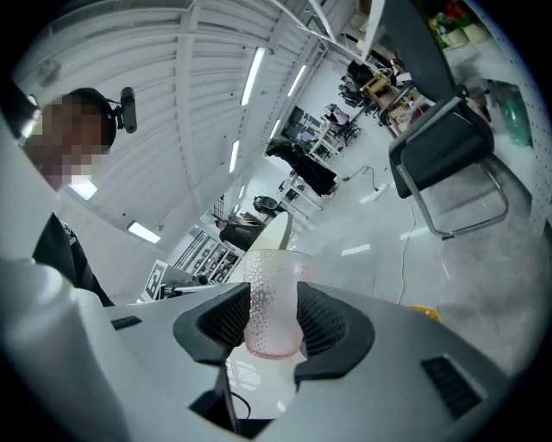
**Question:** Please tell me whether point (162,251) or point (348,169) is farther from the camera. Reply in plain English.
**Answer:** That's point (162,251).

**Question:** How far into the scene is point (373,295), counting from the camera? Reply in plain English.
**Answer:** About 0.63 metres from the camera.

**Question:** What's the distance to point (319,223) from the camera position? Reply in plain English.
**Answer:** Point (319,223) sits about 2.08 metres away.

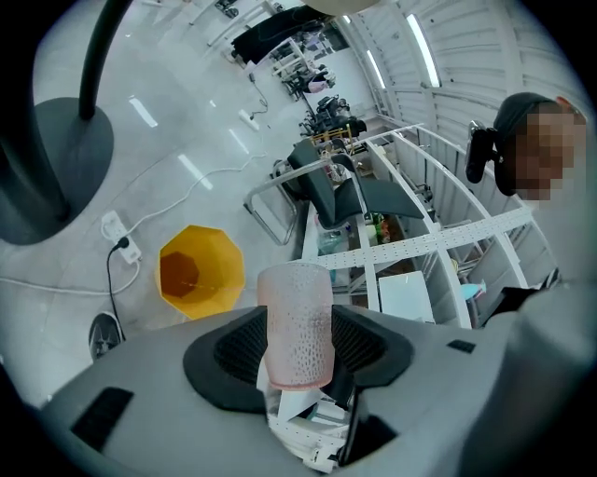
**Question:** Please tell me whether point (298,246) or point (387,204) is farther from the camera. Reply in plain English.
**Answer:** That's point (298,246).

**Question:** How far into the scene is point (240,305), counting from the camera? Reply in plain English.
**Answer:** About 0.64 metres from the camera.

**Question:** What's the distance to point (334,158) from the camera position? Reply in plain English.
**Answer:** Point (334,158) sits about 0.53 metres away.

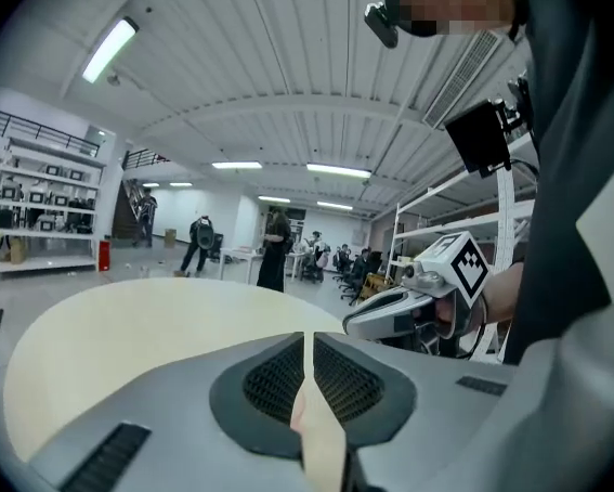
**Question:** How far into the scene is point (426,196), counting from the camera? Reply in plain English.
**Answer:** About 1.72 metres from the camera.

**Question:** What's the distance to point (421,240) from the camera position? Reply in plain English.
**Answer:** Point (421,240) sits about 2.30 metres away.

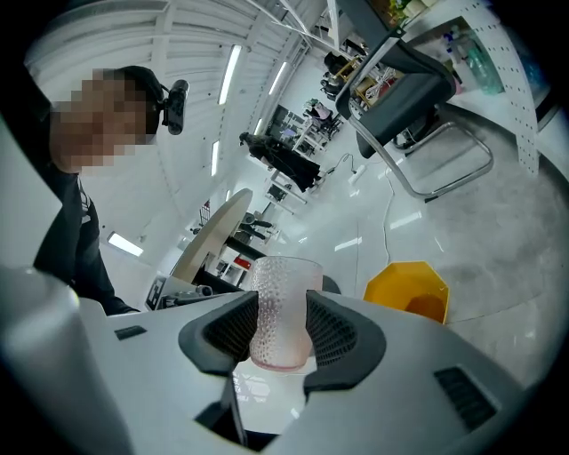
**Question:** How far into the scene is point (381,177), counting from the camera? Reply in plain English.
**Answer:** About 0.88 metres from the camera.

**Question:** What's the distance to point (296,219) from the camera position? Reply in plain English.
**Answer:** Point (296,219) sits about 2.40 metres away.

